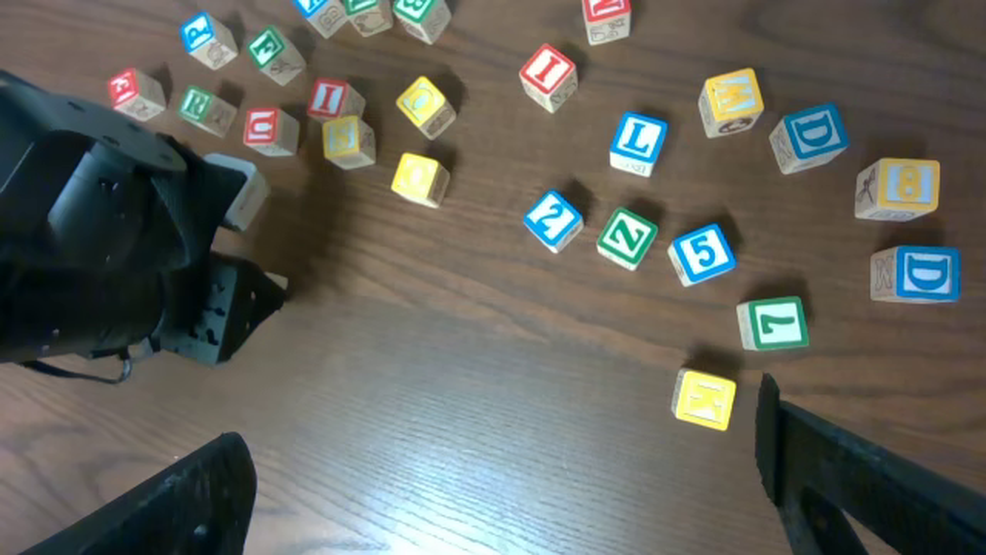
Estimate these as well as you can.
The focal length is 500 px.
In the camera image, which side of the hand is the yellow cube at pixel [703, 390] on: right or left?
Right
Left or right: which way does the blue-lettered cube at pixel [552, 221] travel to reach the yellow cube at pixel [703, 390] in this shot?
Right
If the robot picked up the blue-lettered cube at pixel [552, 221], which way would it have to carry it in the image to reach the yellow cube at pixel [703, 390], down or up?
Down
